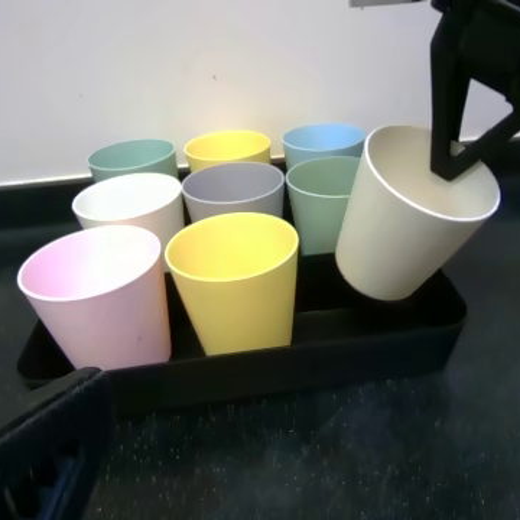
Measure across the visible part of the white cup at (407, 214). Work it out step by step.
Actual span ≈ 6.6 cm
Endpoints: (359, 168), (451, 256)
Apparent span = √((451 − 359)² + (256 − 168)²) = 127 px
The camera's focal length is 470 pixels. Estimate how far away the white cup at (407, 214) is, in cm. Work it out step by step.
Distance = focal length × actual span ÷ apparent span = 470 × 6.6 ÷ 127 = 24.4 cm
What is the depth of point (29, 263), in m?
0.250
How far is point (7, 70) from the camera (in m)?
0.398
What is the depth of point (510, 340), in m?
0.314
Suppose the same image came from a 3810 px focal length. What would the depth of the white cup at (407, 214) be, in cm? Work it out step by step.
Distance = focal length × actual span ÷ apparent span = 3810 × 6.6 ÷ 127 = 198.0 cm
